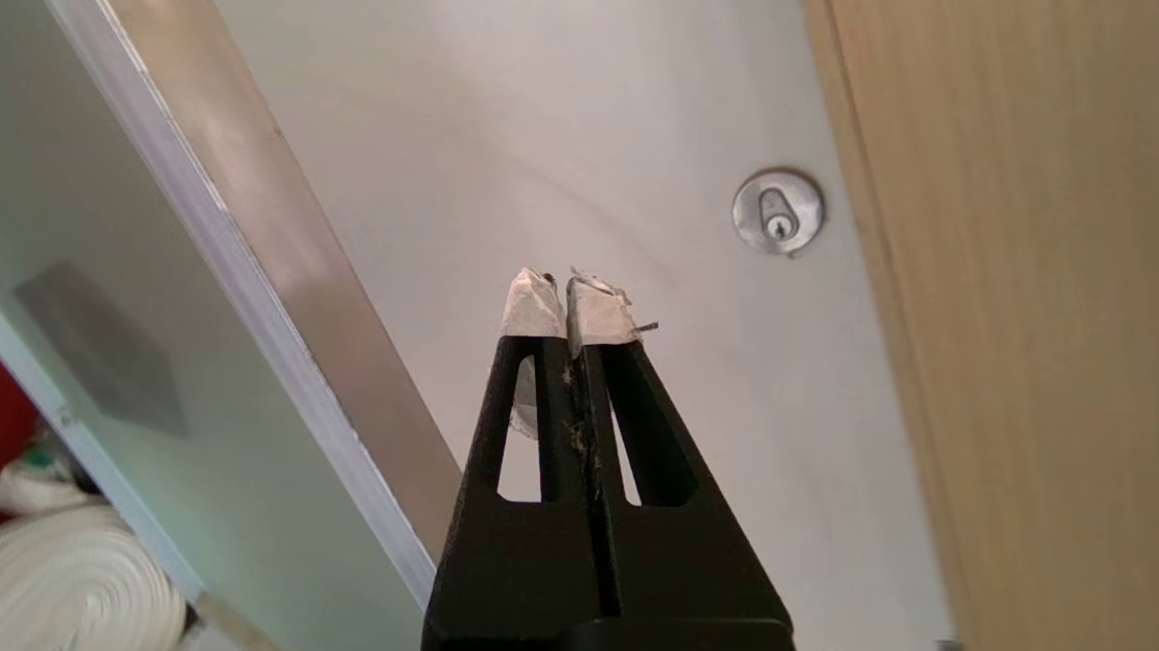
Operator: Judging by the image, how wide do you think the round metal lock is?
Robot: 0.046 m
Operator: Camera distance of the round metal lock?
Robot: 0.363 m
